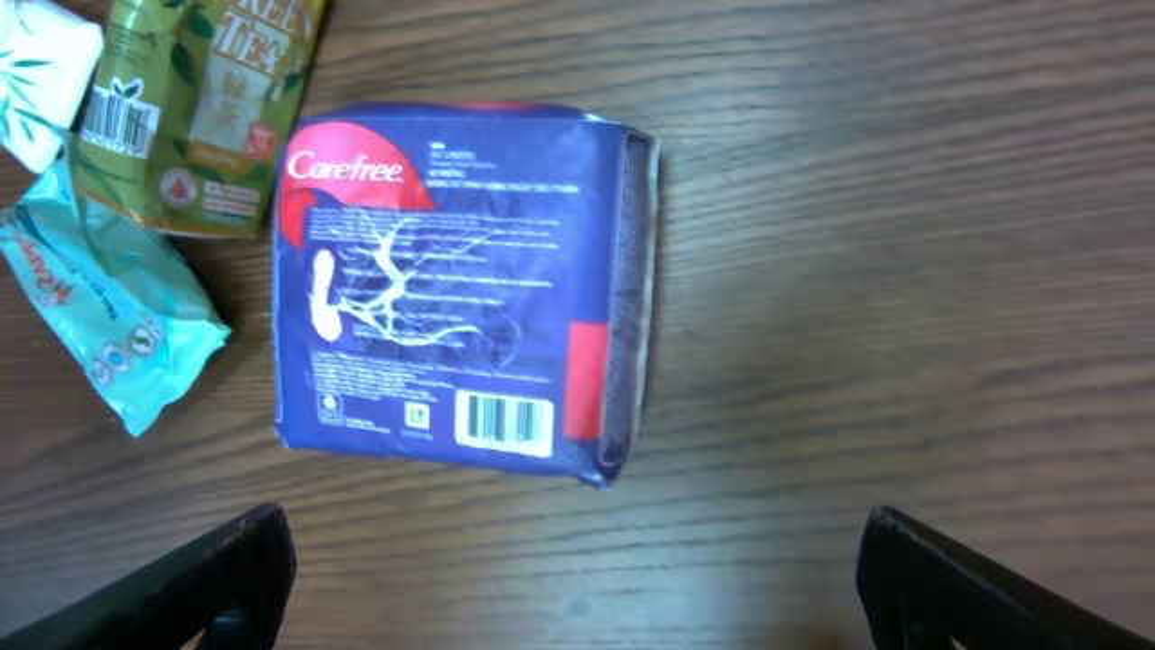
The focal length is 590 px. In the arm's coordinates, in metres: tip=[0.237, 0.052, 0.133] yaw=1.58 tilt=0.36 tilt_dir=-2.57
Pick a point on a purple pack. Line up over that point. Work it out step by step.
Purple pack: pixel (466, 228)
Spot straight below the gripper: (636, 386)
Gap right in the picture ≈ -0.052 m
Gap up in the picture ≈ 0.052 m
Picture right, in the arm's axes = (cos(yaw), sin(yaw)) = (cos(1.58), sin(1.58)) = (-0.009, 1.000)
Picture up, in the arm's axes = (-sin(yaw), cos(yaw)) = (-1.000, -0.009)
Move = gap right * picture right + gap up * picture up = -0.052 * (-0.009, 1.000) + 0.052 * (-1.000, -0.009) = (-0.052, -0.052) m
New position = tip + move = (0.237, 0.052) + (-0.052, -0.052) = (0.185, 0.000) m
Distance to move = sqrt((-0.052)^2 + (-0.052)^2) = 0.074 m
Lined up to begin with (within 0.02 m)? 0.074 >= 0.02, so no
